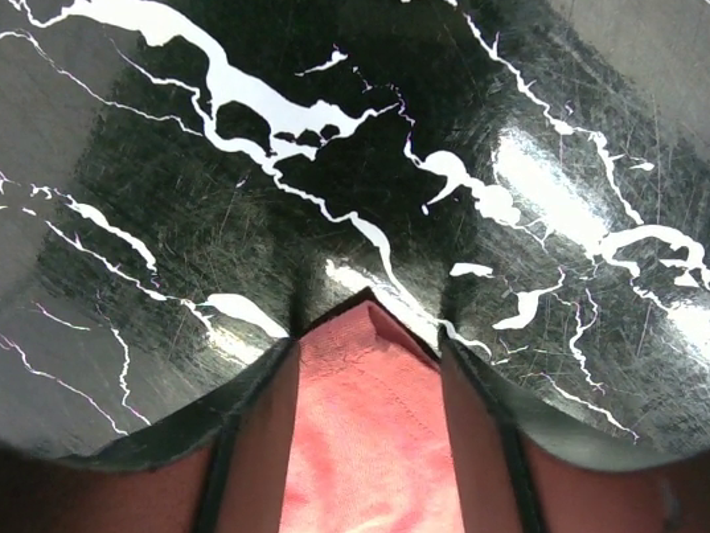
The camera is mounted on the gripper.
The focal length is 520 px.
The camera depth at point (619, 300) is 5.5 inches.
The distance between the lens and point (614, 77) is 4.4 inches.
Of point (25, 61) and point (500, 300), the one sitting further away is point (500, 300).
Between point (480, 9) and point (20, 438), the one more in the foreground is point (480, 9).
